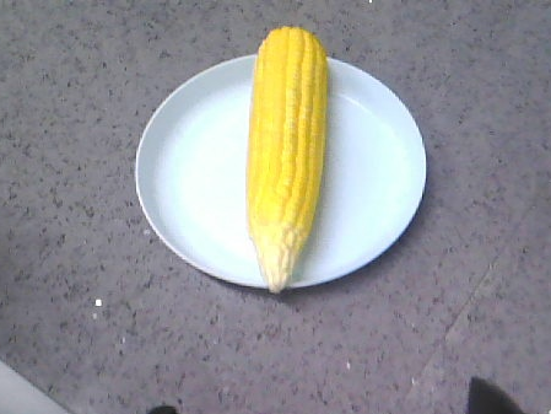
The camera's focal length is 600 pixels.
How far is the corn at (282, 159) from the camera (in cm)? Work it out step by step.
True size ~ 4.4 cm
Opposite edges: (248, 157), (322, 162)
Apparent size = sqrt((322 - 248)**2 + (162 - 157)**2) = 74 px
Distance from the camera = focal length * true size / apparent size = 600 * 4.4 / 74 = 35.7 cm
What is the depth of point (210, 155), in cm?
40.7
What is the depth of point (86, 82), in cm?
43.7
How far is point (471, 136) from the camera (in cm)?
42.2
